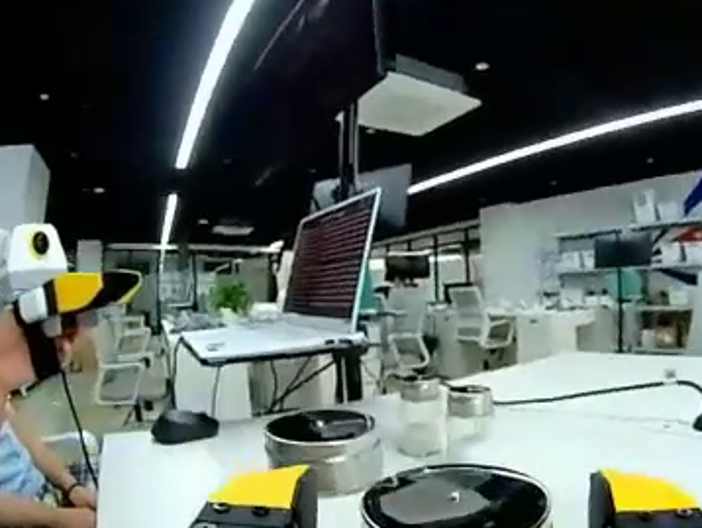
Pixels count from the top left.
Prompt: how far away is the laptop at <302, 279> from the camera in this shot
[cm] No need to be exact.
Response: I'd say 87 cm.

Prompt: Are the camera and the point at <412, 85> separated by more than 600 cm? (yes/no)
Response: No.

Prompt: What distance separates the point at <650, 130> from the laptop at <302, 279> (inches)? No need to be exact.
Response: About 182 in apart.

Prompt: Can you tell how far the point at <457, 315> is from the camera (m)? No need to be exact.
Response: About 3.88 m from the camera.

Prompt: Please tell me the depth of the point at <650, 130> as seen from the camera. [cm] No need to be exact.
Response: Looks like 357 cm.

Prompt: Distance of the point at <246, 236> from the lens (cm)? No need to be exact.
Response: 598 cm.

